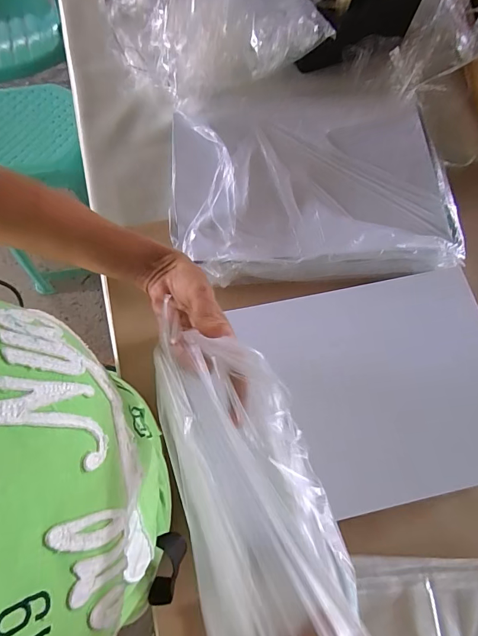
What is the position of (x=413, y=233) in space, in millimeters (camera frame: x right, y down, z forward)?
(237, -116, 518)

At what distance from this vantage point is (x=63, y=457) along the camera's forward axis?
20.2 centimetres

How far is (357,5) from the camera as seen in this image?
0.593 meters

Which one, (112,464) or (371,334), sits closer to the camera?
(112,464)

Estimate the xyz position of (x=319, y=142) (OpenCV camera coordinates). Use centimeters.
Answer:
(12.3, -27.0, 57.1)

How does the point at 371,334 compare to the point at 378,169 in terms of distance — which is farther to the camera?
the point at 378,169

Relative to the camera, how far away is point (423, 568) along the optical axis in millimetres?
435

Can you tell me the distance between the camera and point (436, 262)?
0.516m

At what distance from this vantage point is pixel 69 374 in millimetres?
217

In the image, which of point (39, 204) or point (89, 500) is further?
point (39, 204)

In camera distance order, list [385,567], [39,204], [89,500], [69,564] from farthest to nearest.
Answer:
1. [385,567]
2. [39,204]
3. [89,500]
4. [69,564]

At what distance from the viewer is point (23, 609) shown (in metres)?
0.168

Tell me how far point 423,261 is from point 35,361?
0.486 m

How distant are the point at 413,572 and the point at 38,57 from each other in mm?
1808

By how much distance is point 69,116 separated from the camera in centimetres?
90.8

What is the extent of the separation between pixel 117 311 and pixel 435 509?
45.7 centimetres

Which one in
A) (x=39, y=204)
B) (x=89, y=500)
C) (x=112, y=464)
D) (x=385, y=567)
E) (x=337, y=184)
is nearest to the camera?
(x=89, y=500)

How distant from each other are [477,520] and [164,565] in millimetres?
363

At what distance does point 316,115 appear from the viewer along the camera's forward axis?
58.0 centimetres

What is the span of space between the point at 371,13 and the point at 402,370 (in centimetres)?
58.9

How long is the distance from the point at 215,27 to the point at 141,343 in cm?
47.2

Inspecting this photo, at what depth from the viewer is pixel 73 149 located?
35.56 inches

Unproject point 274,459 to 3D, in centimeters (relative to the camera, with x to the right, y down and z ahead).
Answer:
(2.3, 9.3, 25.2)
